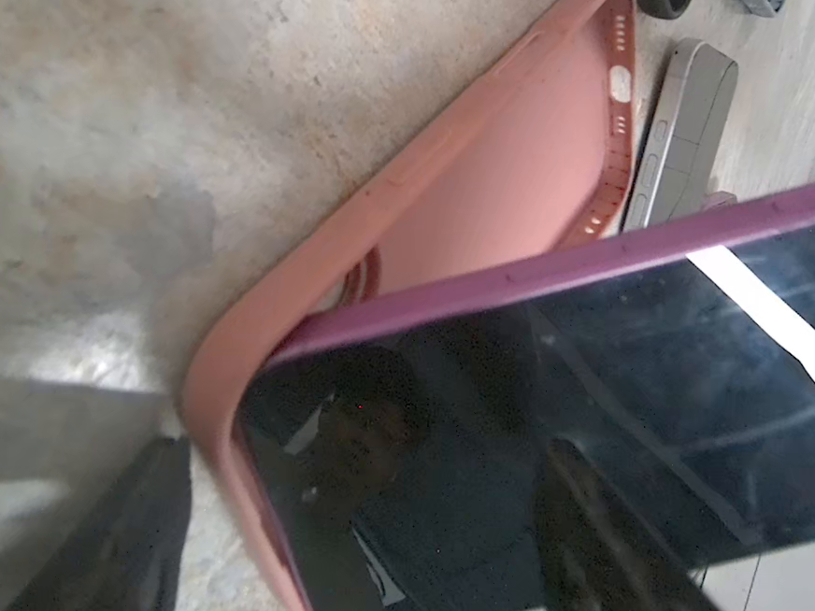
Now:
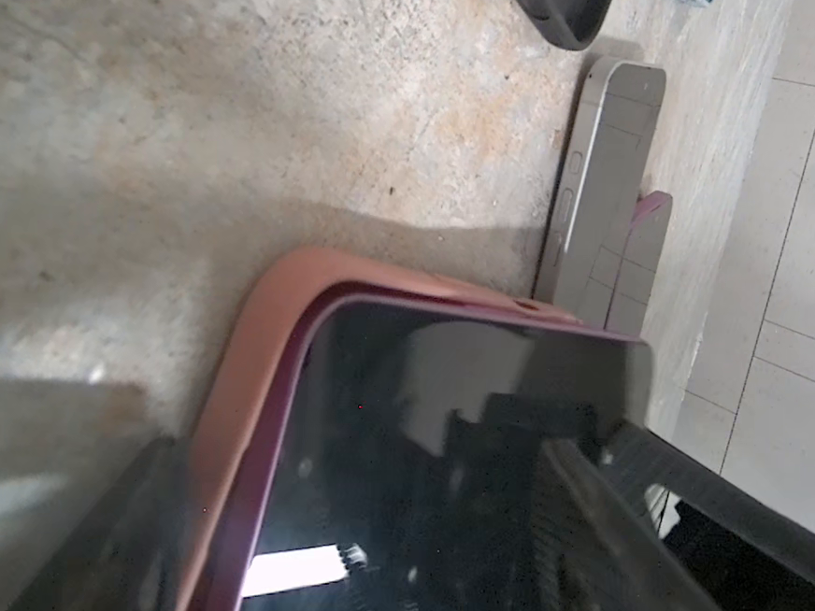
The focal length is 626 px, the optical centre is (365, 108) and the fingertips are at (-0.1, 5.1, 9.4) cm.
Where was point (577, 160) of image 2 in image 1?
[662, 127]
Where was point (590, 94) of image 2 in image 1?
[676, 68]
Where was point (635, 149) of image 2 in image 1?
[713, 122]
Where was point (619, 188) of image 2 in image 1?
[695, 161]
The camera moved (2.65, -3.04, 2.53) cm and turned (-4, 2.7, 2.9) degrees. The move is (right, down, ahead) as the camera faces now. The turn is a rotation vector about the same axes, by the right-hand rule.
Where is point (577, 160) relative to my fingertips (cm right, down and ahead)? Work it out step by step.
Same point in image 1: (662, 127)
Lens distortion: small
Corrected for the turn = (662, 127) rotated by (4, -2.7, -2.9) degrees = (626, 69)
Parallax in y = 69 - 160 = -91 px
Pixels from centre = 69 - 108 = -39 px
Depth = (focal length · move down - pixels from centre · move ahead) / parallax = (626 · (-3.04) - (-39) · 2.53) / (-91) = (-1903.04 - (-98.67)) / (-91) = -1804.37 / (-91) = 19.8 cm
Right of the camera = (x - centre x) · depth / focal length = (577 - 365) · 19.8 / 626 = 6.7 cm
Down from the camera = (y - centre y) · depth / focal length = (160 - 108) · 19.8 / 626 = 1.6 cm
From the fingertips = (right, down, depth) - fingertips = (6.7, 1.6, 19.8) - (-0.1, 5.1, 9.4) = (6.8, -3.5, 10.4) cm
Would the fingertips close on that exact spot? no
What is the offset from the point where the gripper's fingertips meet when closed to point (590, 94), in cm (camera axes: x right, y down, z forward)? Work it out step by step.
Same point in image 1: (676, 68)
Lens distortion: small
Corrected for the turn = (676, 68) rotated by (4, -2.7, -2.9) degrees = (639, 10)
Parallax in y = 10 - 94 = -84 px
Pixels from centre = 10 - 108 = -98 px
Depth = (focal length · move down - pixels from centre · move ahead) / parallax = (626 · (-3.04) - (-98) · 2.53) / (-84) = (-1903.04 - (-247.94)) / (-84) = -1655.1 / (-84) = 19.7 cm
Right of the camera = (x - centre x) · depth / focal length = (590 - 365) · 19.7 / 626 = 7.1 cm
Down from the camera = (y - centre y) · depth / focal length = (94 - 108) · 19.7 / 626 = -0.4 cm
From the fingertips = (right, down, depth) - fingertips = (7.1, -0.4, 19.7) - (-0.1, 5.1, 9.4) = (7.2, -5.5, 10.3) cm
Would the fingertips close on that exact spot? no
